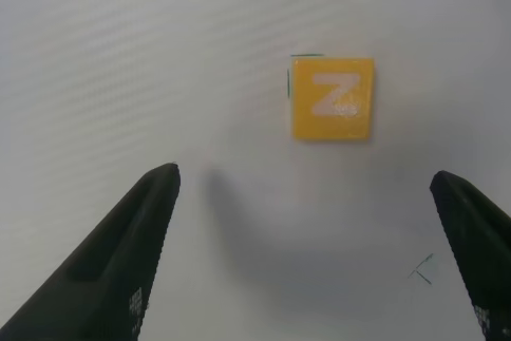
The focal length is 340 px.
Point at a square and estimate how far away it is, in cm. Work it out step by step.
Position in the image: (330, 98)
Opposite edges: (332, 58), (332, 139)
Span in pixels = 139 − 58 = 81 px
Physical span ≈ 2.9 cm
Depth = focal length × physical span / span in pixels = 340 × 2.9 / 81 = 12.2 cm
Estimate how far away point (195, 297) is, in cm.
17.5
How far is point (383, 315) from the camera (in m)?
0.182
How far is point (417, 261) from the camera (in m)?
0.171
